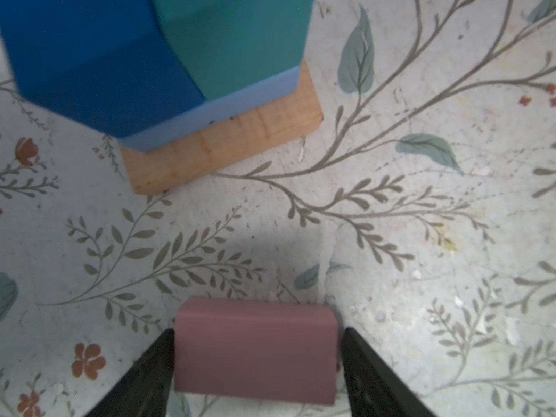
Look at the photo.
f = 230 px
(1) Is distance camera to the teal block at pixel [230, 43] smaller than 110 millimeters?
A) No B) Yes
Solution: B)
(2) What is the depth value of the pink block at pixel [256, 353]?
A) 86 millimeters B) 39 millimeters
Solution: A)
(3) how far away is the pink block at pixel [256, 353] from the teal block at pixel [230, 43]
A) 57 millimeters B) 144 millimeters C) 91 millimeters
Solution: C)
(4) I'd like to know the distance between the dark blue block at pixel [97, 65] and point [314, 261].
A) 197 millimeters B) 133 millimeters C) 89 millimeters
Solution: C)
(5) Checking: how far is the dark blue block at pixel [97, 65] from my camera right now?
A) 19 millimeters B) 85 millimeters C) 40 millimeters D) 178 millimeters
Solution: C)
